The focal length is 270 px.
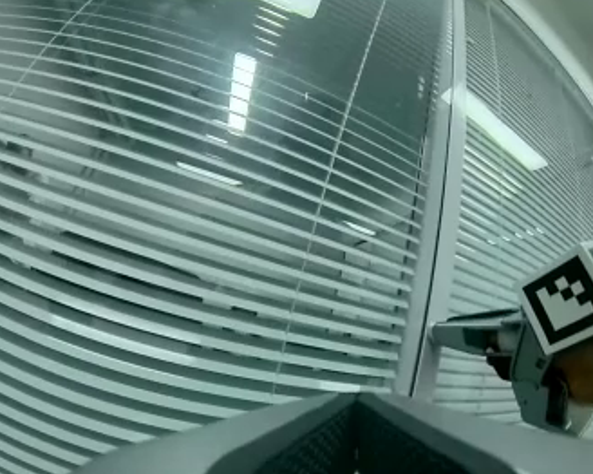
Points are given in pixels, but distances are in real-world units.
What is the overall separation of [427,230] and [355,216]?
10.5cm

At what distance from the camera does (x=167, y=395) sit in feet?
0.79

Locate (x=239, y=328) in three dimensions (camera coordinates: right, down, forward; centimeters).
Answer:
(-6.0, 9.1, 27.0)

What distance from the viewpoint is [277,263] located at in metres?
0.30

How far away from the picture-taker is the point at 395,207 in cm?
34.6

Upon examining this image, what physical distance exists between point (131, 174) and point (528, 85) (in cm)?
88.7

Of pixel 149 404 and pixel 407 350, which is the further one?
pixel 407 350

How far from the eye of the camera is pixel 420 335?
0.968 feet

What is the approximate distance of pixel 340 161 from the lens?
341 mm

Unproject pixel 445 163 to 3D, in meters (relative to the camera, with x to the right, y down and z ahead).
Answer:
(0.215, -0.114, 0.358)

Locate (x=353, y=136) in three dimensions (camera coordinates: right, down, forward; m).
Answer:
(0.072, -0.136, 0.352)

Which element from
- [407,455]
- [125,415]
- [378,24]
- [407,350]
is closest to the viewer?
[407,455]

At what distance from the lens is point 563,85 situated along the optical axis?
2.012 feet

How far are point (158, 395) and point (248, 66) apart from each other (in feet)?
1.27

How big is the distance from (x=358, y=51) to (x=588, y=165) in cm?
83.6

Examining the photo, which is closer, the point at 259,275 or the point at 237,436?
the point at 237,436

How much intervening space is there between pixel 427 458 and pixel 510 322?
0.19m

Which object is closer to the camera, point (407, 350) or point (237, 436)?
point (237, 436)

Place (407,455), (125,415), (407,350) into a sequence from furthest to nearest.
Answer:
(407,350), (125,415), (407,455)

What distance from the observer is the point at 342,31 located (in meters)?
0.39

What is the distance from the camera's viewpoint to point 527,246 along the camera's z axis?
0.40 metres

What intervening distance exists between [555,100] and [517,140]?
398 millimetres

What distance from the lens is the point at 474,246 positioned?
0.36 metres
